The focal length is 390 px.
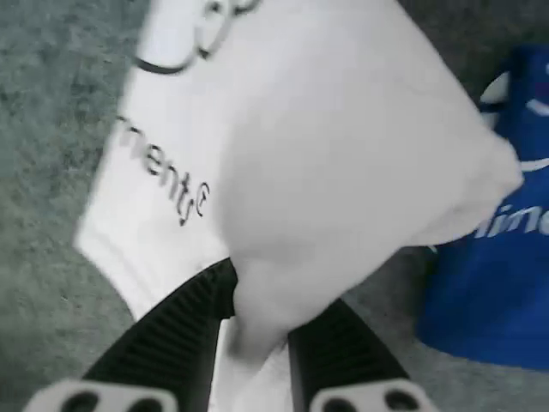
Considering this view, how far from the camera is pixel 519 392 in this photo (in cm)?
26.5

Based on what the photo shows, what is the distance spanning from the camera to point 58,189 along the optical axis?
0.688 feet

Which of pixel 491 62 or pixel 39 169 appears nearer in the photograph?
pixel 491 62

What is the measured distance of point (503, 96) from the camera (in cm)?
17.1

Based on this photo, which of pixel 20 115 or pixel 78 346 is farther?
pixel 78 346

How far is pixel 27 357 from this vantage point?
0.259 meters

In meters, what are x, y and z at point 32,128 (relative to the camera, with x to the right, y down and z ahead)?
(-0.127, -0.040, 0.196)

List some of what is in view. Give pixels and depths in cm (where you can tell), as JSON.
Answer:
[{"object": "blue shirt", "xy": [497, 291], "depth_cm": 19.5}, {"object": "white shirt", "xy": [326, 154]}]

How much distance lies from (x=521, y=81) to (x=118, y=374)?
18.0 cm

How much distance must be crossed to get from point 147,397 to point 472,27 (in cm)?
18.8

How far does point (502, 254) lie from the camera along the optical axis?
189 mm

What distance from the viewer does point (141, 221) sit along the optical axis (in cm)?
20.7

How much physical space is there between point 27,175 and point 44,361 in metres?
0.134

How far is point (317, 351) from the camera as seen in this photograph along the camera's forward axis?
0.091 m

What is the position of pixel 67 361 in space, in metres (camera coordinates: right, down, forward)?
(-0.144, 0.104, 0.260)

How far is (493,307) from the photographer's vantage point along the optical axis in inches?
7.80

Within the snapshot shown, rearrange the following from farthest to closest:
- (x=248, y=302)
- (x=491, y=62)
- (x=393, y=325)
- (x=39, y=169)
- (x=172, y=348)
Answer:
(x=393, y=325)
(x=39, y=169)
(x=491, y=62)
(x=248, y=302)
(x=172, y=348)
